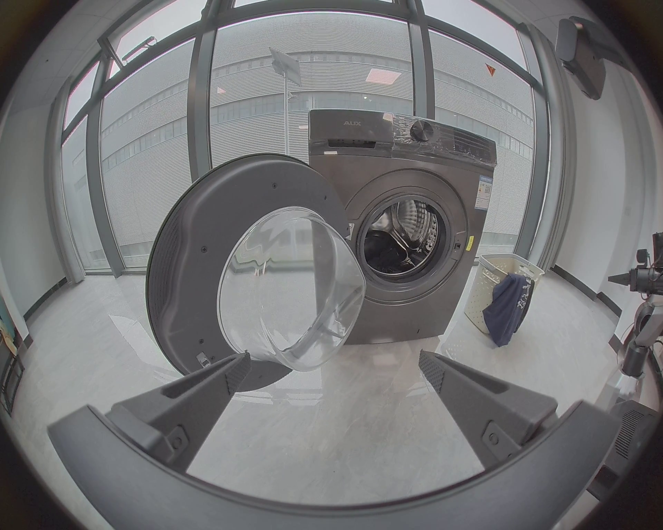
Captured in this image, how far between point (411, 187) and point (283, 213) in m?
0.385

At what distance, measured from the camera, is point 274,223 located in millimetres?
253

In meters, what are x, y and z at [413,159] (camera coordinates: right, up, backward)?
(0.222, 0.283, -0.413)

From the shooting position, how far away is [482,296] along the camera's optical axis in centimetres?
72.8

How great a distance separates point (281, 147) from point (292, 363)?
123.3 centimetres

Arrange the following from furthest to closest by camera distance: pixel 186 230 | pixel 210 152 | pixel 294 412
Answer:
pixel 210 152 > pixel 294 412 > pixel 186 230

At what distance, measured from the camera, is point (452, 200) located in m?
0.472

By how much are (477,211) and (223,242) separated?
0.691 meters

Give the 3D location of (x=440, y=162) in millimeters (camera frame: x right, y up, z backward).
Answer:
(308, 288, -411)

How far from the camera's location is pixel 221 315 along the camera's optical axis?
0.214 m

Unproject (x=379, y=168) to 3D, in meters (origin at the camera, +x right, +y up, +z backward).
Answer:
(0.129, 0.253, -0.429)

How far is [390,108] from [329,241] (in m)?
1.192

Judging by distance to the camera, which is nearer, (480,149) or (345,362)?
(480,149)

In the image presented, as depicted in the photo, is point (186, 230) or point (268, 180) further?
point (268, 180)

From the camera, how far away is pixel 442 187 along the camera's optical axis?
45.3 cm

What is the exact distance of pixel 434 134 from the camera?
37.6 cm

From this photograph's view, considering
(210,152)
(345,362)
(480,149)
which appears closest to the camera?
(480,149)

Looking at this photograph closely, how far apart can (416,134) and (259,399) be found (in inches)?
37.65

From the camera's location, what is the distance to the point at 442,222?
509mm

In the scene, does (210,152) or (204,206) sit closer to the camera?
(204,206)

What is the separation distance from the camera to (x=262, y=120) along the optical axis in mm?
932

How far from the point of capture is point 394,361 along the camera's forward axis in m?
0.665

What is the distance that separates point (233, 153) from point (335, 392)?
1.467 m
